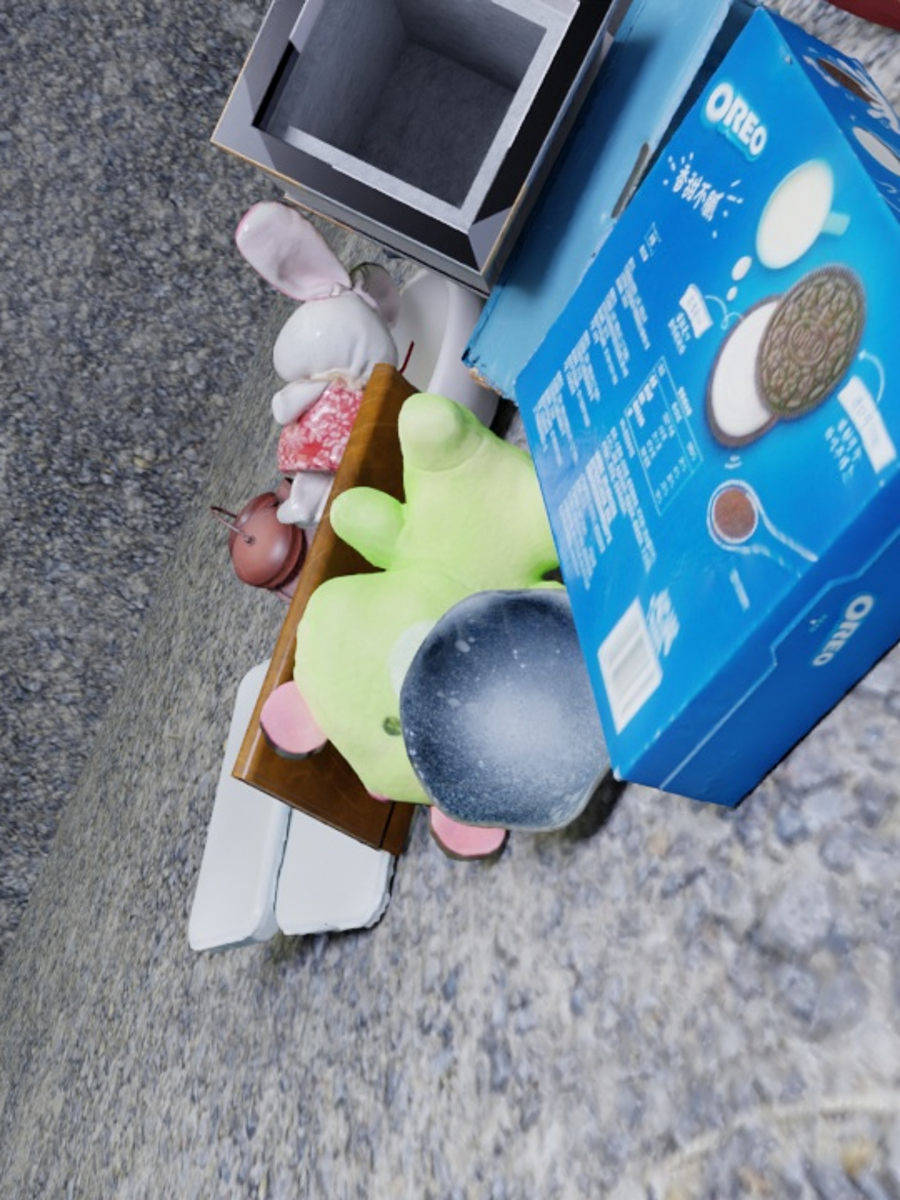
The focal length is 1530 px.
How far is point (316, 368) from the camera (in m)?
0.932
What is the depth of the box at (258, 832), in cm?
97.8
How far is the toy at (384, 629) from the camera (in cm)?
75.8
